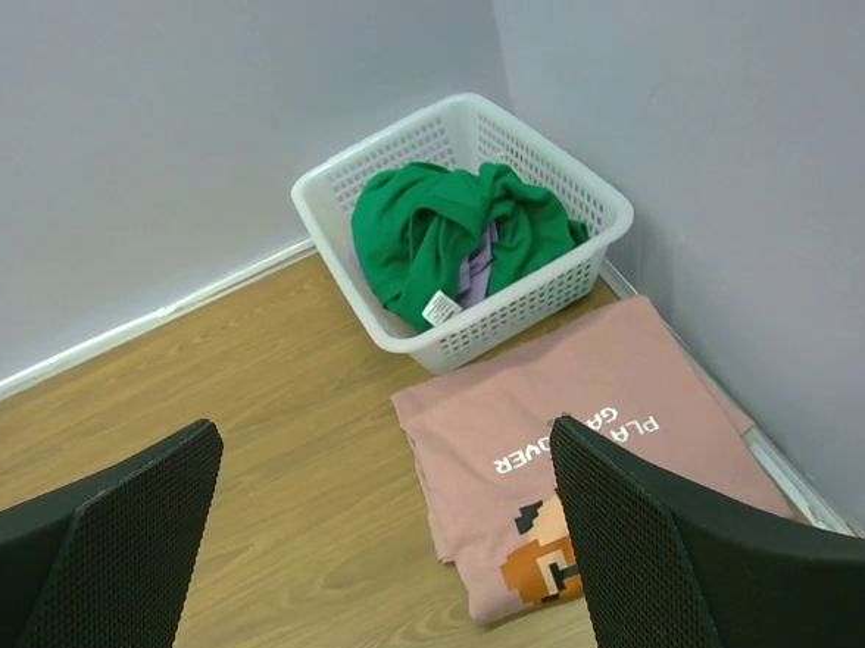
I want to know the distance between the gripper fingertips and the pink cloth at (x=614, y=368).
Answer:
Close to 0.42 m.
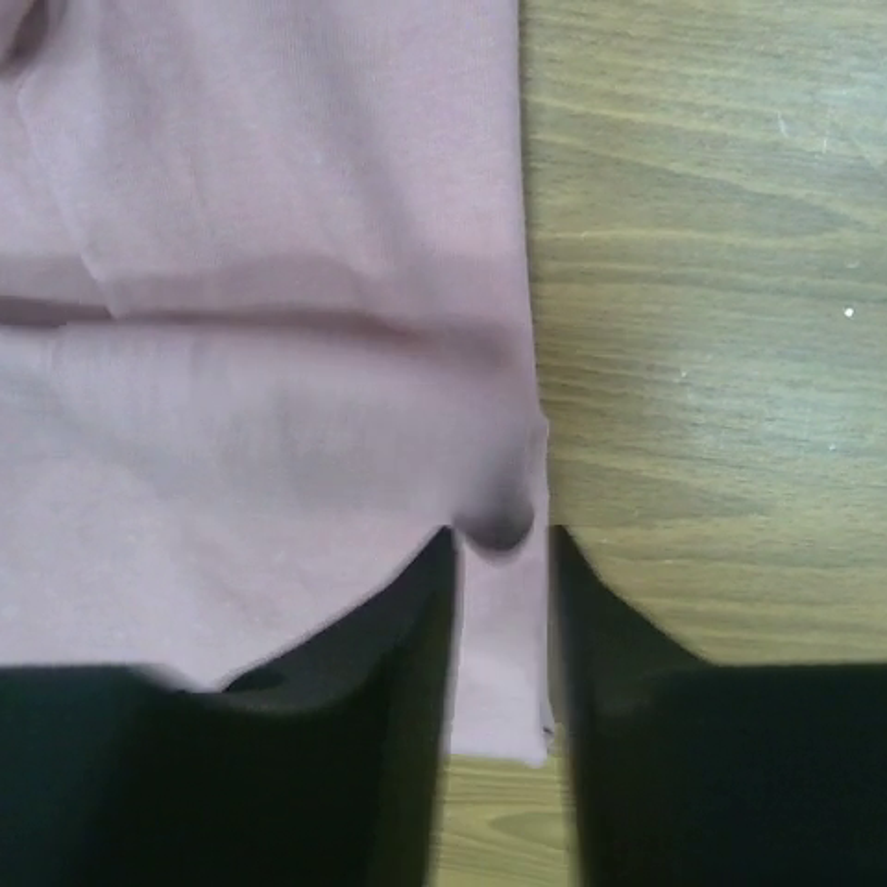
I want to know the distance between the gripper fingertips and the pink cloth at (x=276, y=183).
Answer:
Close to 0.09 m.
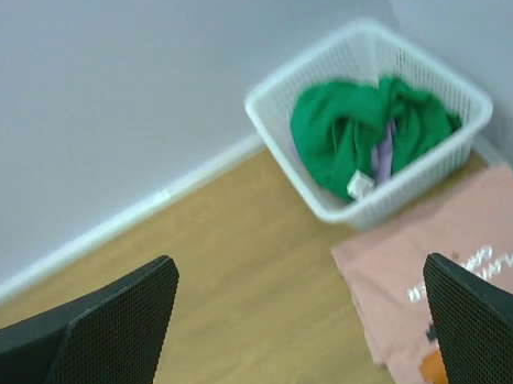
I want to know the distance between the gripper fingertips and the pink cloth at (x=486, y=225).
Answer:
Close to 0.45 m.
